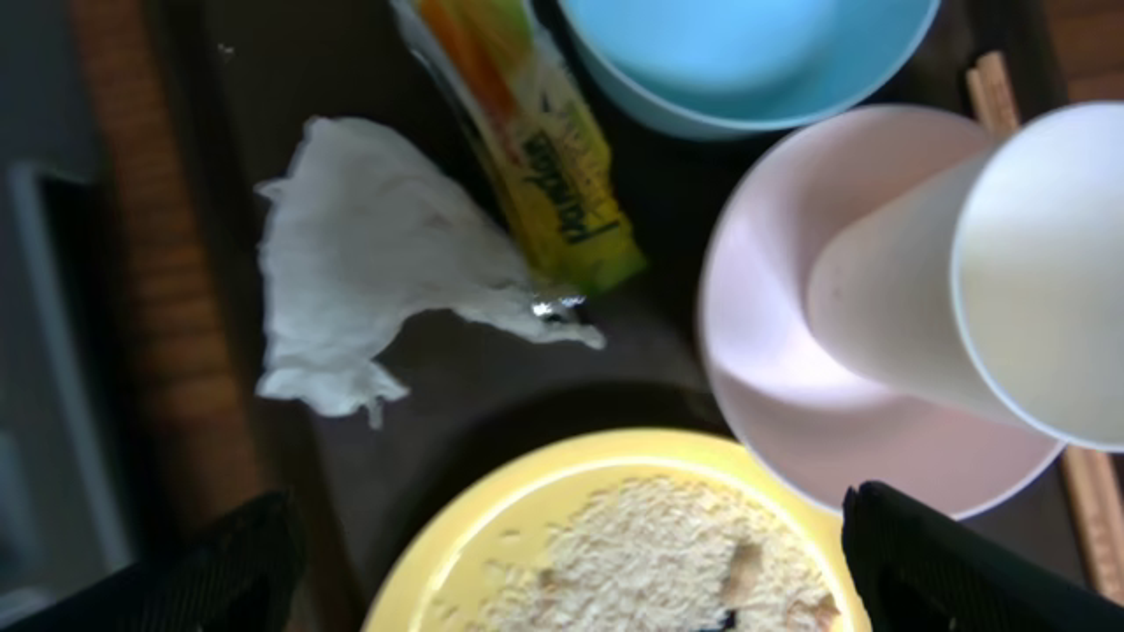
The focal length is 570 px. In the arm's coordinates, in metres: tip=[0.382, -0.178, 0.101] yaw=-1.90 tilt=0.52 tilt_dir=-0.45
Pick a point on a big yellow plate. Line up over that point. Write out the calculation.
Big yellow plate: pixel (529, 497)
Spot straight below the gripper: (542, 432)
Offset right in the picture ≈ -0.005 m
Offset up in the picture ≈ -0.022 m
Picture right, in the arm's axes = (cos(yaw), sin(yaw)) = (cos(-1.90), sin(-1.90)) = (-0.323, -0.946)
Picture up, in the arm's axes = (-sin(yaw), cos(yaw)) = (0.946, -0.323)
Move = offset right × picture right + offset up × picture up = -0.005 × (-0.323, -0.946) + (-0.022) × (0.946, -0.323) = (-0.019, 0.012) m
Goal = tip + move = (0.382, -0.178) + (-0.019, 0.012) = (0.363, -0.166) m
Distance to move = √((-0.019)² + 0.012²) = 0.022 m
Already lined up (within 0.02 m)? 0.022 ≥ 0.02, so no
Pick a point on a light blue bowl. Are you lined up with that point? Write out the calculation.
Light blue bowl: pixel (720, 69)
Spot straight below the gripper: (542, 432)
Offset right in the picture ≈ 0.063 m
Offset up in the picture ≈ 0.130 m
Picture right, in the arm's axes = (cos(yaw), sin(yaw)) = (cos(-1.90), sin(-1.90)) = (-0.323, -0.946)
Picture up, in the arm's axes = (-sin(yaw), cos(yaw)) = (0.946, -0.323)
Move = offset right × picture right + offset up × picture up = 0.063 × (-0.323, -0.946) + 0.130 × (0.946, -0.323) = (0.103, -0.102) m
Goal = tip + move = (0.382, -0.178) + (0.103, -0.102) = (0.485, -0.280) m
Distance to move = √(0.103² + (-0.102)²) = 0.145 m
Lined up (within 0.02 m)? 0.145 ≥ 0.02, so no
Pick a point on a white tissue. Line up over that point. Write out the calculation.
White tissue: pixel (383, 248)
Spot straight below the gripper: (542, 432)
Offset right in the picture ≈ -0.051 m
Offset up in the picture ≈ 0.059 m
Picture right, in the arm's axes = (cos(yaw), sin(yaw)) = (cos(-1.90), sin(-1.90)) = (-0.323, -0.946)
Picture up, in the arm's axes = (-sin(yaw), cos(yaw)) = (0.946, -0.323)
Move = offset right × picture right + offset up × picture up = -0.051 × (-0.323, -0.946) + 0.059 × (0.946, -0.323) = (0.072, 0.029) m
Goal = tip + move = (0.382, -0.178) + (0.072, 0.029) = (0.454, -0.149) m
Distance to move = √(0.072² + 0.029²) = 0.078 m
Already lined up (within 0.02 m)? 0.078 ≥ 0.02, so no
